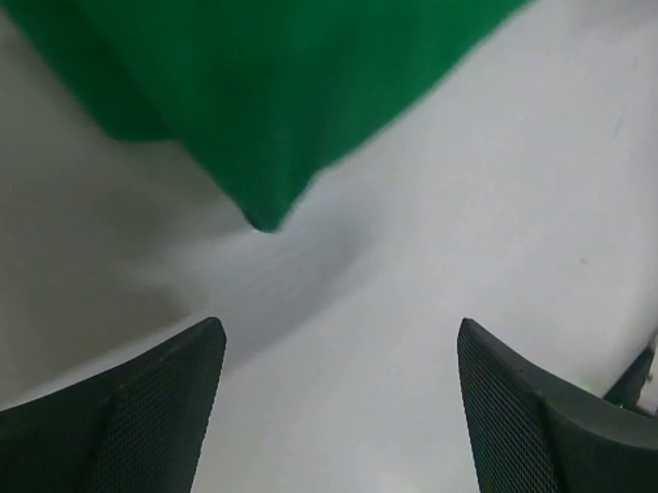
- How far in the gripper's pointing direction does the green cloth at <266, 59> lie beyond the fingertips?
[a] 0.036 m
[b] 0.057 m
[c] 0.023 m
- [a] 0.036 m
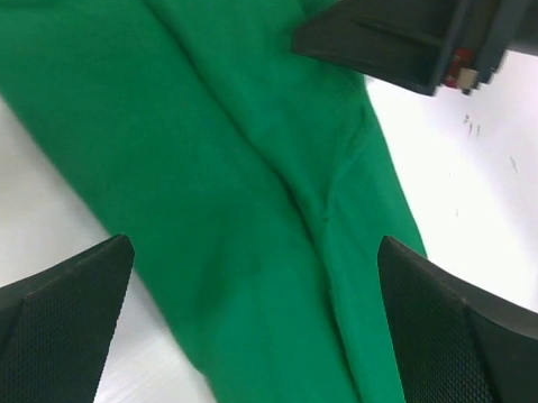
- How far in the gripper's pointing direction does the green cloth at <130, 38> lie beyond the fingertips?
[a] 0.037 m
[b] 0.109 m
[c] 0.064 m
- [b] 0.109 m
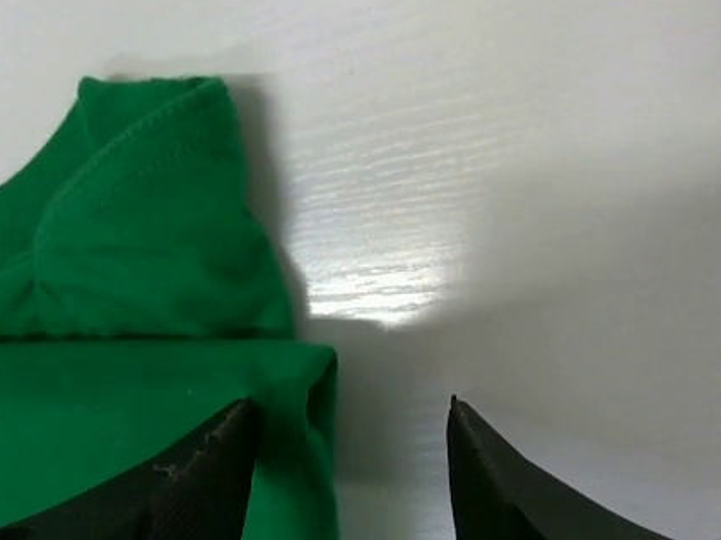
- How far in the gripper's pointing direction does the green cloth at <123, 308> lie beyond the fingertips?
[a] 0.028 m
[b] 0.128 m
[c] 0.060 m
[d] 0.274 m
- [a] 0.028 m
